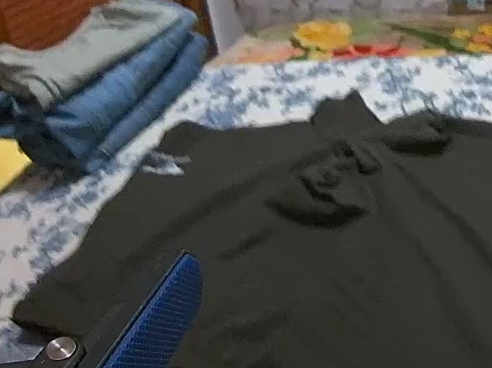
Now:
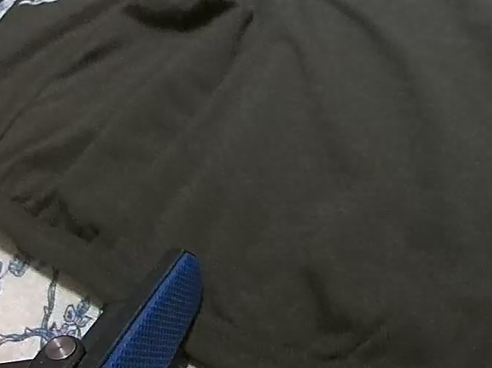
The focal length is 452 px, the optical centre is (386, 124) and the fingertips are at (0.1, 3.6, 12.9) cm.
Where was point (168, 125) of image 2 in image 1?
[342, 312]
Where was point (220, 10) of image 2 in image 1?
[354, 215]
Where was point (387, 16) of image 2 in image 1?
[477, 217]
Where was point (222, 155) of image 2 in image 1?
[387, 333]
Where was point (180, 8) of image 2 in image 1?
[321, 211]
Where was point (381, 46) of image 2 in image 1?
[478, 246]
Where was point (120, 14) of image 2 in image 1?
[262, 205]
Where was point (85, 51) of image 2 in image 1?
[242, 238]
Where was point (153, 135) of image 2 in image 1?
[334, 319]
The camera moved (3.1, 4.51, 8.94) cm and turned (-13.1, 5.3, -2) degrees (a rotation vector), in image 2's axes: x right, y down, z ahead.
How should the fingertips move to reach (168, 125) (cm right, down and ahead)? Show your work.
In image 1: (342, 312)
Lens distortion: too large to triangulate
Estimated depth ≈ 15.0 cm
Right of the camera ≈ -7.9 cm
Down from the camera ≈ 0.0 cm
From the fingertips = (right, down, depth) - fingertips = (-7.9, 0.0, 15.0) - (0.1, 3.6, 12.9) = (-8.0, -3.6, 2.1) cm
Is that point where the fingertips would close? no
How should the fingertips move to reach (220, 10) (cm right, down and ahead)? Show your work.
In image 1: (354, 215)
Lens distortion: too large to triangulate
Estimated depth ≈ 20.1 cm
Right of the camera ≈ -7.9 cm
Down from the camera ≈ -5.4 cm
From the fingertips = (right, down, depth) - fingertips = (-7.9, -5.4, 20.1) - (0.1, 3.6, 12.9) = (-8.0, -9.0, 7.2) cm
Is that point where the fingertips would close? no
